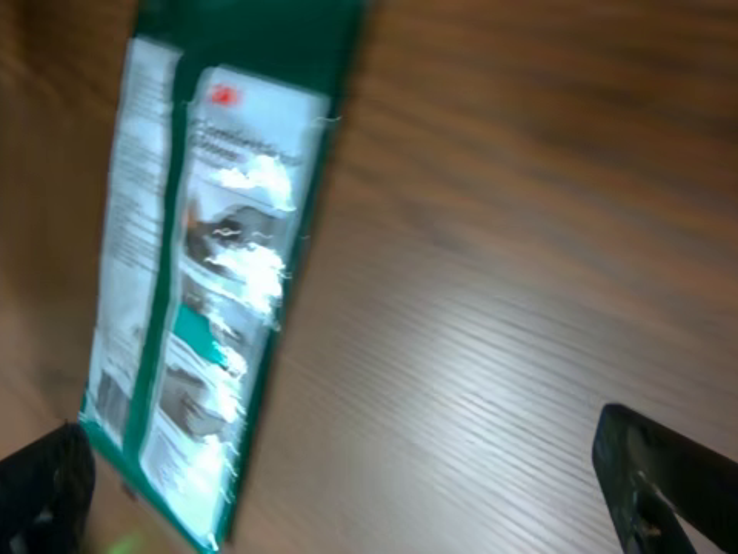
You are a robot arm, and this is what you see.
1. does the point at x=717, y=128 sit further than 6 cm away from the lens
yes
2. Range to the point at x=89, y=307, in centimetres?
31.3 cm from the camera.
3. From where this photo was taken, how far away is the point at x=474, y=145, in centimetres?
Close to 17.2 cm.
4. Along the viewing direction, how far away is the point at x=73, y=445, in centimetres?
About 8.6 cm.
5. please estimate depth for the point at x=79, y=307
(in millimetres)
The depth is 319 mm.
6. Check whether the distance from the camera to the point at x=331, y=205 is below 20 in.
yes
